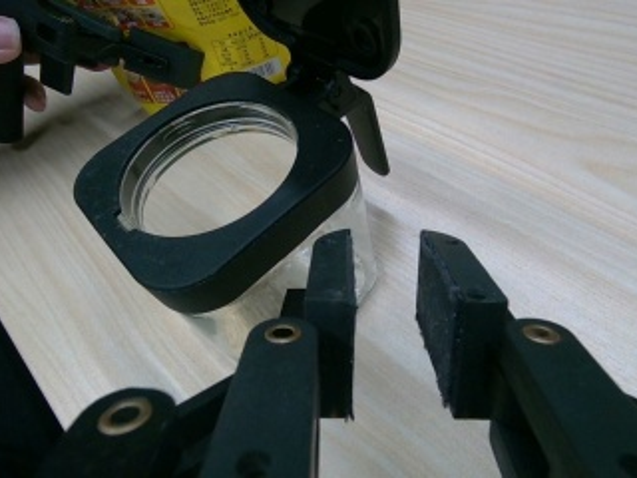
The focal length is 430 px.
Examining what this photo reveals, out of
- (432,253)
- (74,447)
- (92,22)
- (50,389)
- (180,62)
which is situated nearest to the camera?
(74,447)

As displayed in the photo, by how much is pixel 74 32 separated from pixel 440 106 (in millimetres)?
197

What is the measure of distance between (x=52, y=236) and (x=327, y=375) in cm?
23.2

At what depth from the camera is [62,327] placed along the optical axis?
0.215 meters

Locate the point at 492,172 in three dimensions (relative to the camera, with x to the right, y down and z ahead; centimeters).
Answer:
(8.8, -3.4, 21.4)

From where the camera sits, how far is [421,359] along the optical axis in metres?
0.168

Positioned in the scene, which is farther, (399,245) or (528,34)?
(528,34)

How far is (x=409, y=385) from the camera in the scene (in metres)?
0.164

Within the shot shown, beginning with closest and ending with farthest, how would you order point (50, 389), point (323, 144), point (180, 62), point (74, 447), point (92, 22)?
point (74, 447)
point (323, 144)
point (50, 389)
point (92, 22)
point (180, 62)

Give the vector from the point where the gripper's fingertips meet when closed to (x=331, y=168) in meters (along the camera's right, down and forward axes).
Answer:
(-0.013, -0.026, 0.011)

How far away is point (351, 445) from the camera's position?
157mm

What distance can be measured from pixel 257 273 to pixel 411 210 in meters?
0.112

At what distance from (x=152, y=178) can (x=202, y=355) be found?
8.0 cm

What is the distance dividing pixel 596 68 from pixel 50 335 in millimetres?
325

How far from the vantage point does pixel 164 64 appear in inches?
9.95

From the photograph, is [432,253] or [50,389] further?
[50,389]

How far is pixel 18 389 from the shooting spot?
297 mm

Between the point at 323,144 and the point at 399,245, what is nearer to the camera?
the point at 323,144

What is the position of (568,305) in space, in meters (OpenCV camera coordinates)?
(0.101, 0.027, 0.167)

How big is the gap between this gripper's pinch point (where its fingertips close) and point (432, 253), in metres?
0.020

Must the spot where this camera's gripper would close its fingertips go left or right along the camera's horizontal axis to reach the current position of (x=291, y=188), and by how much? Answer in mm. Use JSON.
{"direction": "left", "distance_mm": 24}

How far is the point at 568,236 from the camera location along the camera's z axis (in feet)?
0.604

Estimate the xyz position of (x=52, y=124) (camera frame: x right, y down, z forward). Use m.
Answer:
(-0.189, -0.082, 0.321)

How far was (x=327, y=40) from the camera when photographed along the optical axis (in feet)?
0.430

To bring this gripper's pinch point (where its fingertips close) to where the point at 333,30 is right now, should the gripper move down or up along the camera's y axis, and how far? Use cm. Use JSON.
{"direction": "up", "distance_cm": 6.7}

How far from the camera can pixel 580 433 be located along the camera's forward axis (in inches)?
1.92

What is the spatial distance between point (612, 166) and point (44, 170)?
33.2cm
